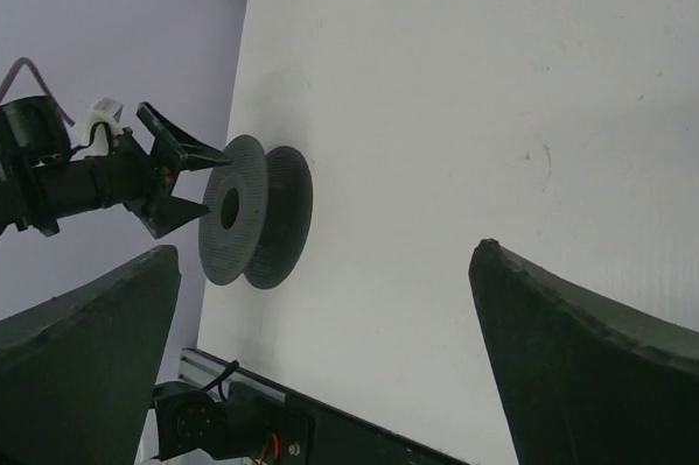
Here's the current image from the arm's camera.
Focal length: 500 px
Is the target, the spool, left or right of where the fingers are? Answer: Left
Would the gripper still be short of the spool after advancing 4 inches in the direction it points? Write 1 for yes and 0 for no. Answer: 1
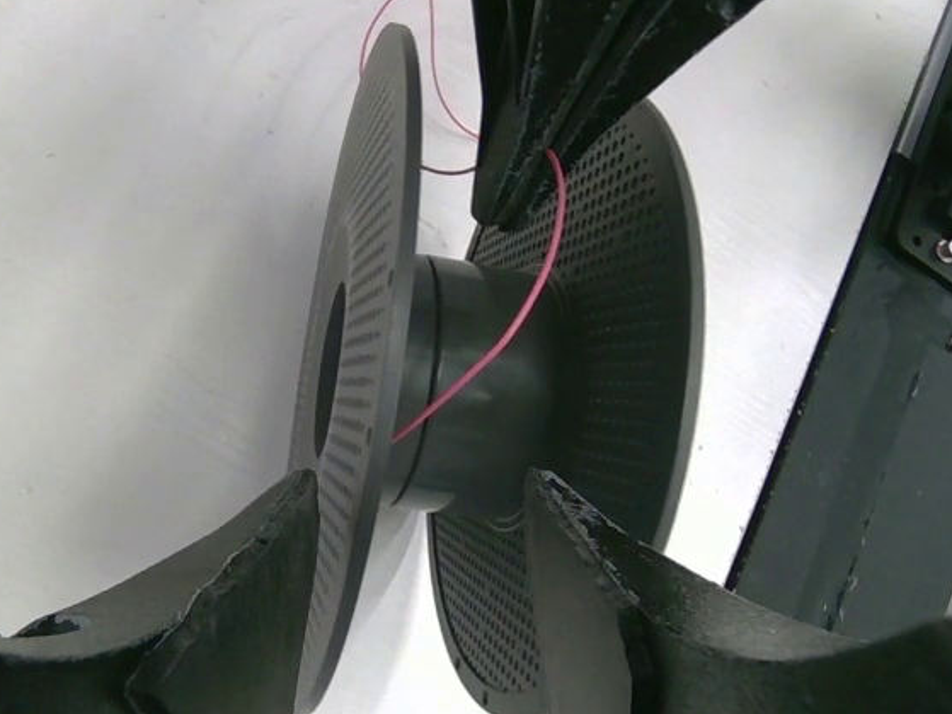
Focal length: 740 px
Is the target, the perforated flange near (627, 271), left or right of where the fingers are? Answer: Right
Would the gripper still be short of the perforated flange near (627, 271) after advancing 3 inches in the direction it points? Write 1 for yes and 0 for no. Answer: 0
